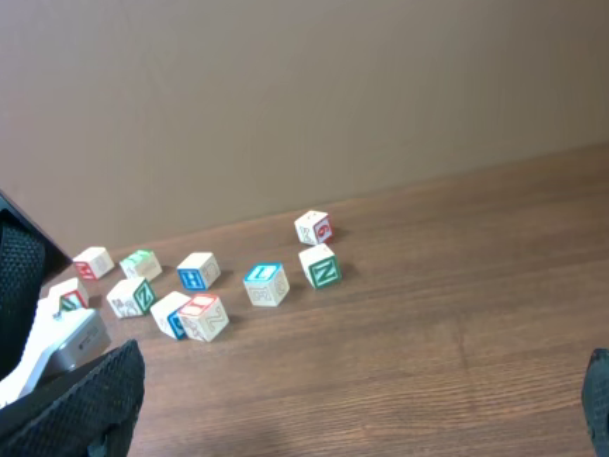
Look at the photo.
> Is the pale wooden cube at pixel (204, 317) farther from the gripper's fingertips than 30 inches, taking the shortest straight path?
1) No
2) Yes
1
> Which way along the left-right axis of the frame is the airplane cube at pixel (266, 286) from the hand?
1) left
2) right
1
